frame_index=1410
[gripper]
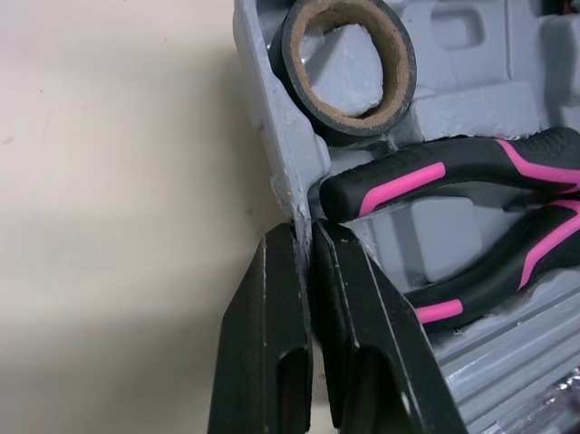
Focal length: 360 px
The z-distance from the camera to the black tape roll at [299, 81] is 9.2 cm.
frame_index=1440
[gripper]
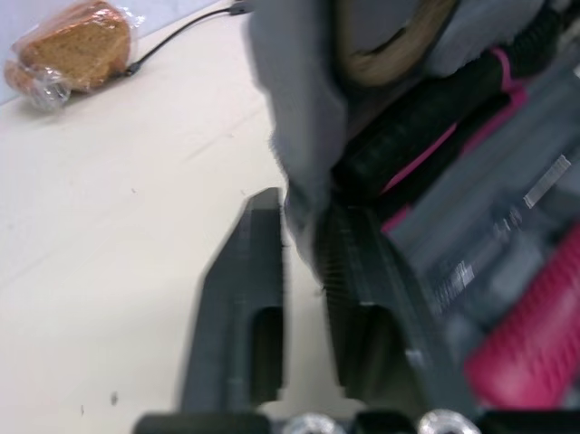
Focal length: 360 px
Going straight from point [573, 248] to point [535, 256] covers 1.3 cm.
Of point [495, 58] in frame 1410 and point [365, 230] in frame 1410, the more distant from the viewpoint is point [495, 58] in frame 1410.
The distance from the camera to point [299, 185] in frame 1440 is 7.6 cm.
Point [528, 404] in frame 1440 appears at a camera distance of 9.3 cm.
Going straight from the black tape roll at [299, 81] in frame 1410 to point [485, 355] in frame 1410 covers 9.9 cm.
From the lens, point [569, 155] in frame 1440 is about 15.3 cm away.
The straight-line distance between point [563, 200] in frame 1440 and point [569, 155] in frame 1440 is 2.4 cm.
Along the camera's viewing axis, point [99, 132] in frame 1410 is 11.1 cm out.
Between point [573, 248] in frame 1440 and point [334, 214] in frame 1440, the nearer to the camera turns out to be point [334, 214] in frame 1440.
